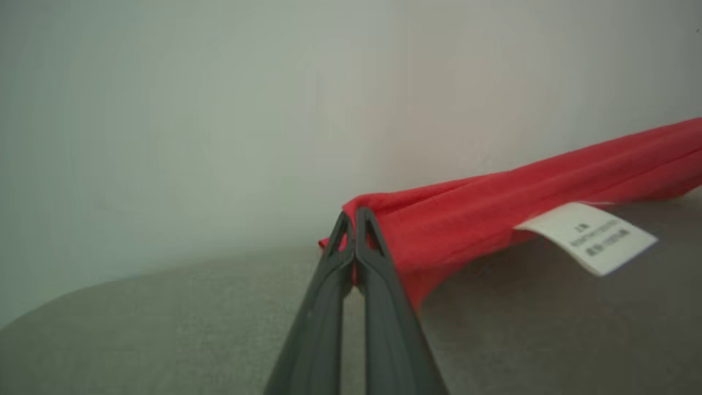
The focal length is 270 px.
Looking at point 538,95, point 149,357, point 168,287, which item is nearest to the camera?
point 149,357

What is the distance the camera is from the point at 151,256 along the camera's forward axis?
1.339 ft

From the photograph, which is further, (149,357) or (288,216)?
(288,216)

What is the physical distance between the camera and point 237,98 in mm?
345

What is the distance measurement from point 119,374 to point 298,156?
0.952 feet

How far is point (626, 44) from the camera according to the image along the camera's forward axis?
0.392 meters

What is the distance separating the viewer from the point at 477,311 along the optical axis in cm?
17.9

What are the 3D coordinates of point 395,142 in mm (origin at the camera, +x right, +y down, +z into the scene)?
(68, -71, 399)

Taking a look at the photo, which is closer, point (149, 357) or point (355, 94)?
point (149, 357)

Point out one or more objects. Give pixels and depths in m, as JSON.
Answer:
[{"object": "grey table", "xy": [165, 329], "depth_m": 0.181}]

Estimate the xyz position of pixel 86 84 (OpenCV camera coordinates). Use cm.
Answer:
(-32.0, -12.9, 31.1)

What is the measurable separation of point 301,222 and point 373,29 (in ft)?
0.953

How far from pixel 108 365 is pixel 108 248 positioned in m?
0.323

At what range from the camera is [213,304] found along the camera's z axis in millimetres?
200

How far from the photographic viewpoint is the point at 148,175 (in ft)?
1.196

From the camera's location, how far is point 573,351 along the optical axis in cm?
14.5

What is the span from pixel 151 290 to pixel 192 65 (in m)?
0.259

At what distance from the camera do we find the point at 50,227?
0.370 m
